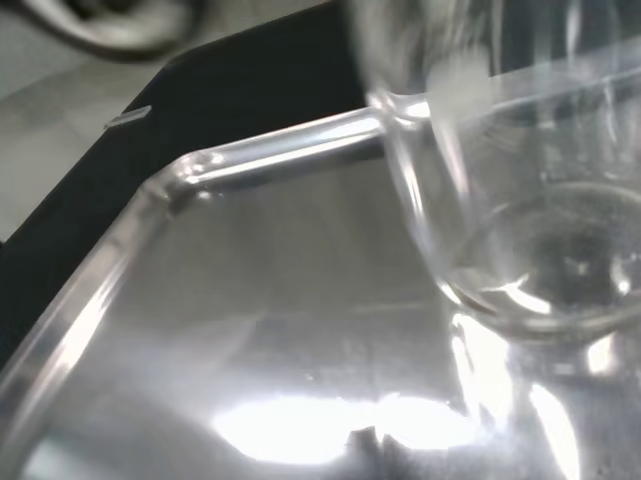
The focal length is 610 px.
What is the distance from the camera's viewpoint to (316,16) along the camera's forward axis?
59.6 centimetres

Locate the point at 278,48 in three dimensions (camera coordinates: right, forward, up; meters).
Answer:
(-0.038, 0.560, 0.175)

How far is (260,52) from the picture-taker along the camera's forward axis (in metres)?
0.57

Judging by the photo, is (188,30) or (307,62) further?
(188,30)

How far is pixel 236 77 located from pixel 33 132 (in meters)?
0.71

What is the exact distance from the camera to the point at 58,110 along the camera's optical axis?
1.07 m

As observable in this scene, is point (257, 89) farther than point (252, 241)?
Yes

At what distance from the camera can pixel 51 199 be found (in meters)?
0.48

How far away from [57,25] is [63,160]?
278 millimetres

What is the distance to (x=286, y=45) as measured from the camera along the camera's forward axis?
22.02 inches

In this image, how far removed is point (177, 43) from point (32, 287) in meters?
0.67

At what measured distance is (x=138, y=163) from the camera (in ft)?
1.53

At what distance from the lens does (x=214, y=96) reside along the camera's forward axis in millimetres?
523

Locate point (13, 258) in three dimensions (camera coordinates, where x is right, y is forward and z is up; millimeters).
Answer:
(-207, 418, -12)

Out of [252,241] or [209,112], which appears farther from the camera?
[209,112]

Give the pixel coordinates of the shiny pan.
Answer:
(251,342)

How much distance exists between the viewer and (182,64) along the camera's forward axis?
0.65 m

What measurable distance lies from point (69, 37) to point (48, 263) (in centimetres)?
69.1
